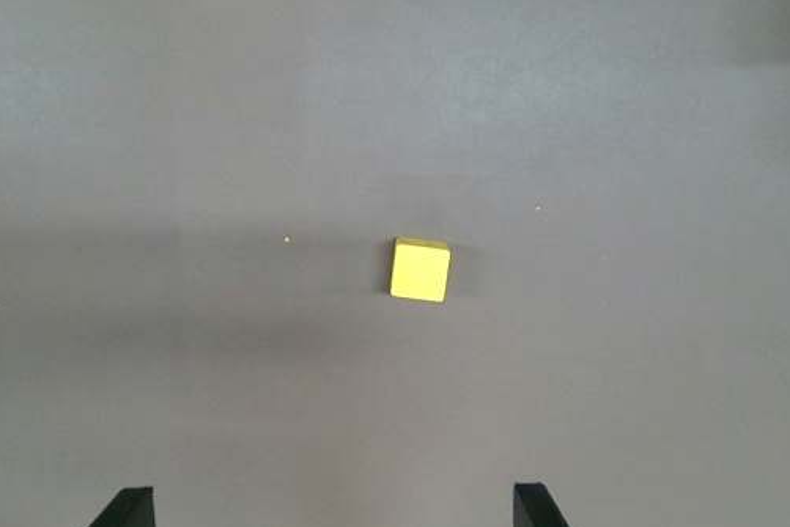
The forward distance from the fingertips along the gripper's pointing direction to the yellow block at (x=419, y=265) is 0.399 m.
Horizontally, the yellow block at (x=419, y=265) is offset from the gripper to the right.
